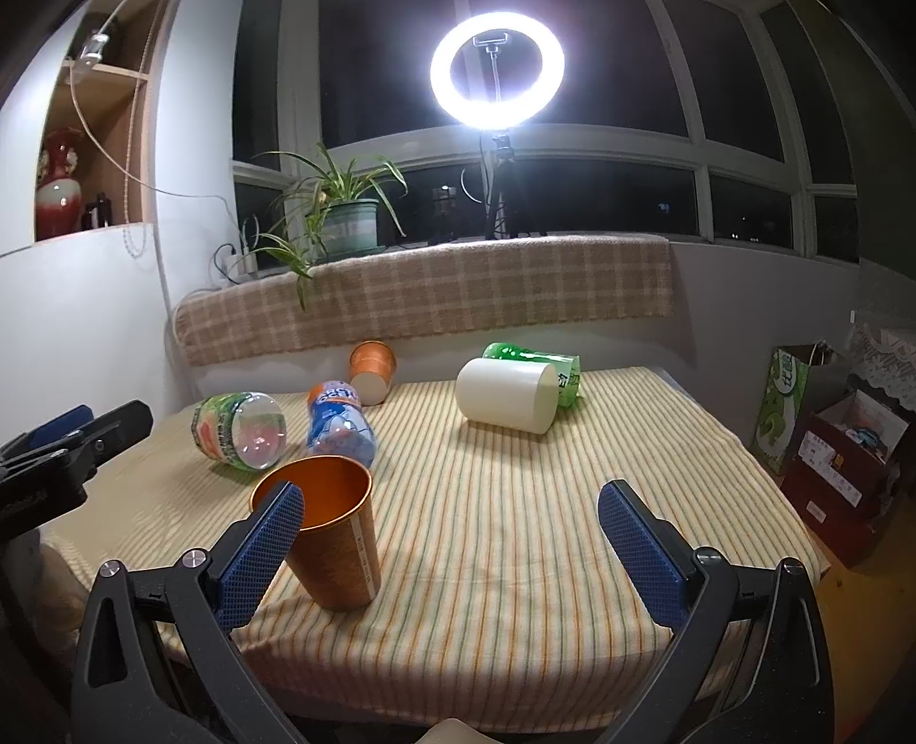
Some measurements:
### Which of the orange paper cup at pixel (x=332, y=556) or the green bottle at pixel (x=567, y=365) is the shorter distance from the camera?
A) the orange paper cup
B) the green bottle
A

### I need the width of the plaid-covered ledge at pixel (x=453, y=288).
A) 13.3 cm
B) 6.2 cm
A

